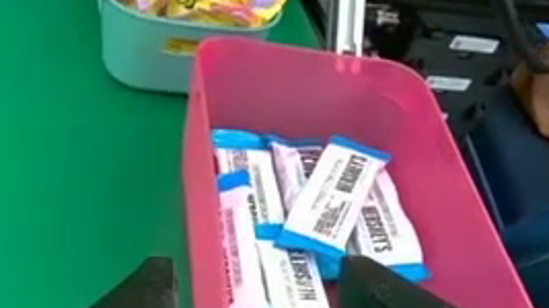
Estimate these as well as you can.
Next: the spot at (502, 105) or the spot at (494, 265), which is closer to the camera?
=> The spot at (494, 265).
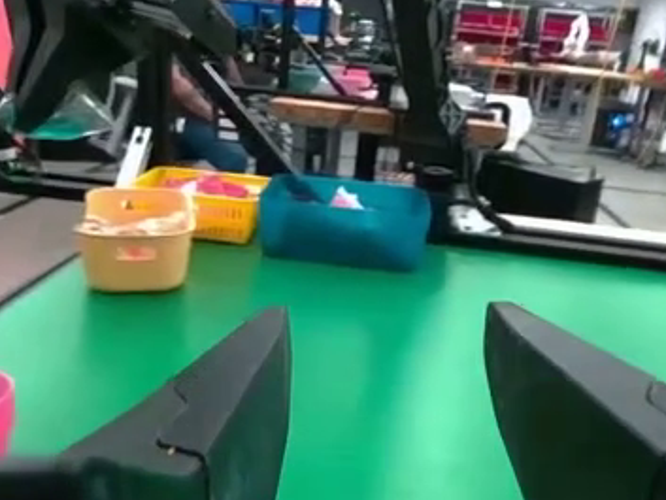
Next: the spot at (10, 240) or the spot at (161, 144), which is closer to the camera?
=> The spot at (161, 144).
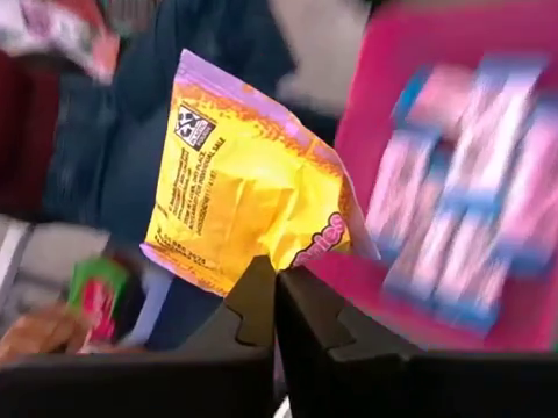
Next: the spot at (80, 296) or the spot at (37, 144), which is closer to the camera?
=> The spot at (37, 144).
